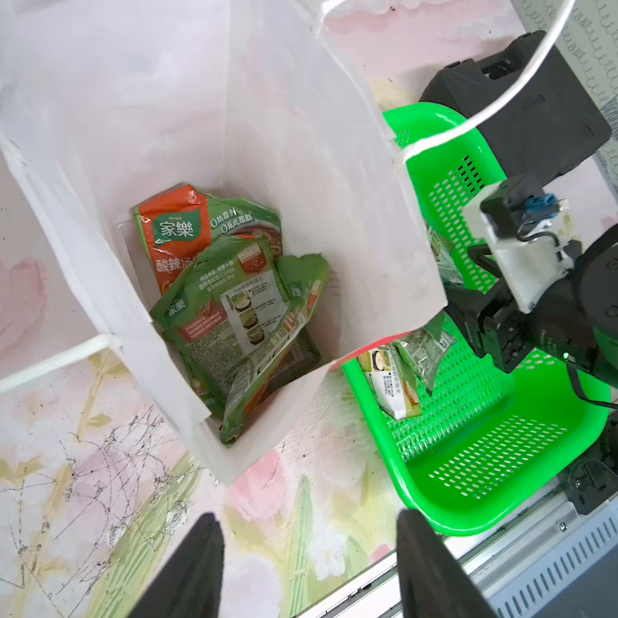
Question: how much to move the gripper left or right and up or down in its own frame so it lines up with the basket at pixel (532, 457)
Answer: 218 mm right and 187 mm down

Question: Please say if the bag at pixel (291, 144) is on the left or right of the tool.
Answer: left

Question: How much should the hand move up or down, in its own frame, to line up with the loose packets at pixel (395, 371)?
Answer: 92 mm down

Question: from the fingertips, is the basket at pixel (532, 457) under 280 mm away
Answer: no

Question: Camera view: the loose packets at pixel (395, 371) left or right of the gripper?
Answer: right

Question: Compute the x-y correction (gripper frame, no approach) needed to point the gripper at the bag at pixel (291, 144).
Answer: 12 mm left and 75 mm up

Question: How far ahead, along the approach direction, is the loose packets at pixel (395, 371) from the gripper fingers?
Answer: around 206 mm

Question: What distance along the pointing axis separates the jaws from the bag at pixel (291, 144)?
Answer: around 211 mm

